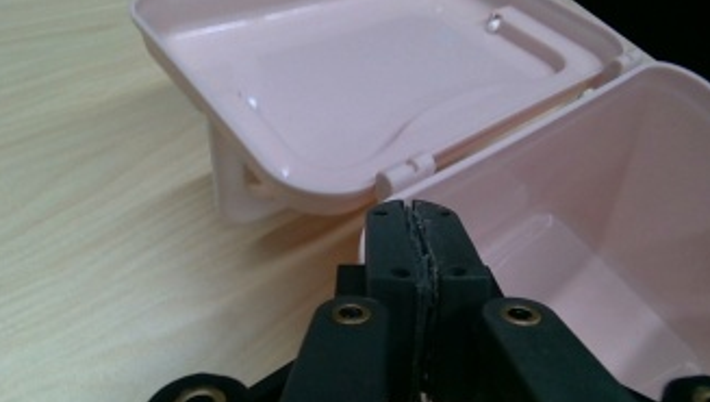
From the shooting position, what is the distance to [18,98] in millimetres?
302

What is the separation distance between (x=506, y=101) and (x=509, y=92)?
0.50 inches

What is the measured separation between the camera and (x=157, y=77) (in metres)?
0.34

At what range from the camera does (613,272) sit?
305mm

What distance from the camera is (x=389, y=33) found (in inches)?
10.74

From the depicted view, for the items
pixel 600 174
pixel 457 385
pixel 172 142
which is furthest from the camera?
pixel 172 142

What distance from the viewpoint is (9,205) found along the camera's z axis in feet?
0.85

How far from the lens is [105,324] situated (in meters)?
0.23

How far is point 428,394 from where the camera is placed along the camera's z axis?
0.09 m

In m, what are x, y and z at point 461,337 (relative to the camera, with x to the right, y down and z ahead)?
(0.019, 0.024, 0.083)

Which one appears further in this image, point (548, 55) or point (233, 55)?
point (548, 55)

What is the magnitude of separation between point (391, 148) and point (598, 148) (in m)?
0.14

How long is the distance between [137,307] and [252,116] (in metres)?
0.12

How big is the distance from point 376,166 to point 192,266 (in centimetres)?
12.9

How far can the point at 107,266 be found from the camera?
0.817ft

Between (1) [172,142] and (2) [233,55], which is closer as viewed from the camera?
(2) [233,55]

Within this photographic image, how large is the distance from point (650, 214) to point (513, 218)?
3.08 inches

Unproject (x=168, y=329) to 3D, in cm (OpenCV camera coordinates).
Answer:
(-9.3, 6.4, 23.6)

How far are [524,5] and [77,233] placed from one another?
0.29 meters

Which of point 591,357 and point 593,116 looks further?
point 593,116

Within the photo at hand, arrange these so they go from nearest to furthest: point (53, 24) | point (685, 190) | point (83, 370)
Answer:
point (83, 370) → point (685, 190) → point (53, 24)

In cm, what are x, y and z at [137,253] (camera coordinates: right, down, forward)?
(-11.7, 2.8, 25.6)

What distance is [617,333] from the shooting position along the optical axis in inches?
11.02
